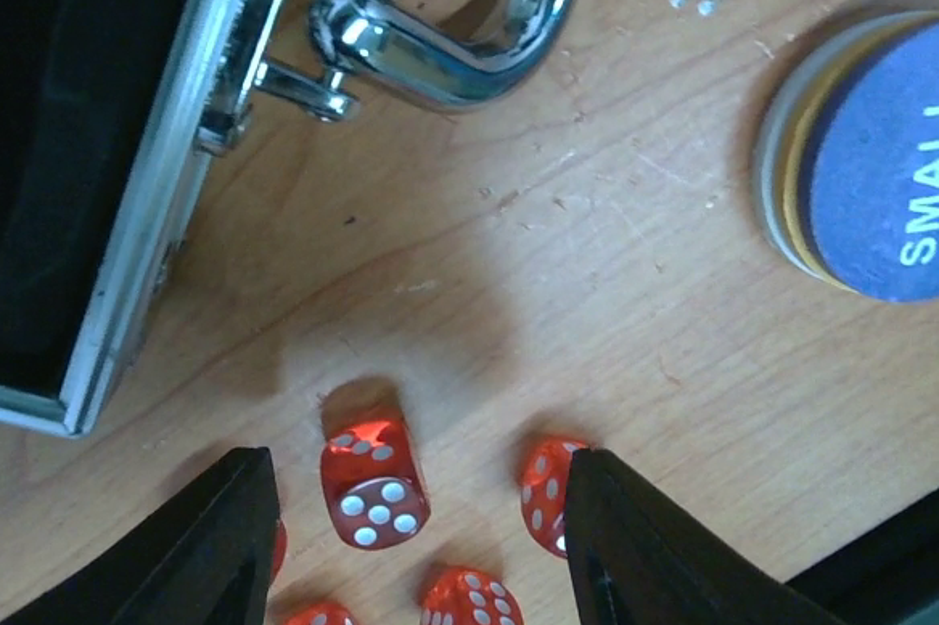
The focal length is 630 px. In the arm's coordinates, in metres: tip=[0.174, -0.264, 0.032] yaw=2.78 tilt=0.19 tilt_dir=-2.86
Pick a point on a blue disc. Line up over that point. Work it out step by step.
Blue disc: at (869, 172)
Spot straight below the gripper: (412, 442)
Gap right in the image ≈ 0.073 m
Gap up in the image ≈ 0.046 m
Image right, in the arm's axes = (cos(yaw), sin(yaw)) = (cos(2.78), sin(2.78)) = (-0.935, 0.354)
Image up, in the arm's axes = (-sin(yaw), cos(yaw)) = (-0.354, -0.935)
Move = gap right × image right + gap up × image up = 0.073 × (-0.935, 0.354) + 0.046 × (-0.354, -0.935) = (-0.085, -0.017) m
Target = tip + move = (0.174, -0.264) + (-0.085, -0.017) = (0.089, -0.281) m
Distance to move = √((-0.085)² + (-0.017)²) = 0.087 m
Lined up before moving (within 0.02 m)? 0.087 ≥ 0.02, so no
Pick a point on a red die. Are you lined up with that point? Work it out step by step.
Red die: at (468, 606)
Spot straight below the gripper: (412, 442)
Gap right in the image ≈ 0.010 m
Gap up in the image ≈ -0.039 m
Image right, in the arm's axes = (cos(yaw), sin(yaw)) = (cos(2.78), sin(2.78)) = (-0.935, 0.354)
Image up, in the arm's axes = (-sin(yaw), cos(yaw)) = (-0.354, -0.935)
Move = gap right × image right + gap up × image up = 0.010 × (-0.935, 0.354) + (-0.039) × (-0.354, -0.935) = (0.004, 0.040) m
Target = tip + move = (0.174, -0.264) + (0.004, 0.040) = (0.178, -0.224) m
Distance to move = √(0.004² + 0.040²) = 0.040 m
Lined up (within 0.02 m)? 0.040 ≥ 0.02, so no
